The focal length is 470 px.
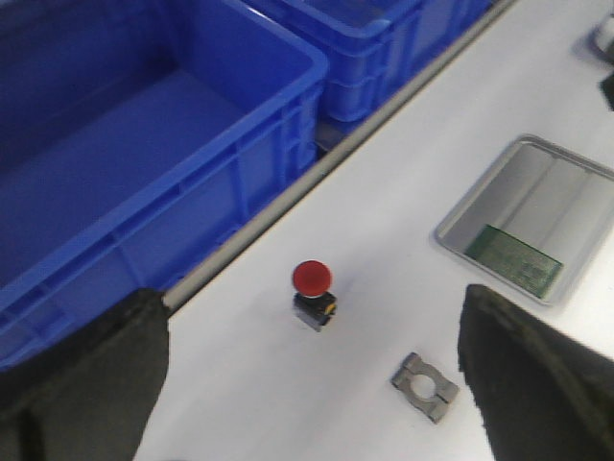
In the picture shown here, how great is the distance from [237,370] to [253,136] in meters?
0.23

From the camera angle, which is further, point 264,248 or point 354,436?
point 264,248

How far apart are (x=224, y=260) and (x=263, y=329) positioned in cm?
9.5

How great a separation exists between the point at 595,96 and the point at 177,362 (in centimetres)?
67.9

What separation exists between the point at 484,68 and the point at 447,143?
0.624 feet

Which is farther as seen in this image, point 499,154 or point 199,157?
point 499,154

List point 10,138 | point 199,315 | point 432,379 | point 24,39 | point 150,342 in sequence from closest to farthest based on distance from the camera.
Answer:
1. point 150,342
2. point 432,379
3. point 199,315
4. point 24,39
5. point 10,138

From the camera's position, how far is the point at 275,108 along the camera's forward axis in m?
0.44

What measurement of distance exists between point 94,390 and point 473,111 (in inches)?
27.42

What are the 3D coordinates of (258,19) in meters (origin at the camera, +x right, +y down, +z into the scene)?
(-0.054, -0.205, 0.513)

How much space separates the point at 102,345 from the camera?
8.1 centimetres

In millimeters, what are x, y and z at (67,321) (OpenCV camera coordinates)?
(-201, 94, 397)

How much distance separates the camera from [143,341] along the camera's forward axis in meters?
0.09

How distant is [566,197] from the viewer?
22.77 inches

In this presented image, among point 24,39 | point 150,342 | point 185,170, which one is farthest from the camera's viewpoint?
point 24,39

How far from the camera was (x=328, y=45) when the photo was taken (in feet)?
1.77

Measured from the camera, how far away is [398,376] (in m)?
0.44

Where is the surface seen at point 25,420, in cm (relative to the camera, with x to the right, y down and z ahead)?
(-3.7, 2.8, 6.2)

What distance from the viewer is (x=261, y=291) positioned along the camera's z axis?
51.9 cm

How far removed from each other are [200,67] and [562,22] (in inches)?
24.77

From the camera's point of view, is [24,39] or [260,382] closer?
[260,382]

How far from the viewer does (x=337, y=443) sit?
41.8 centimetres

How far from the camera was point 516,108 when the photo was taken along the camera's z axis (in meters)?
0.69
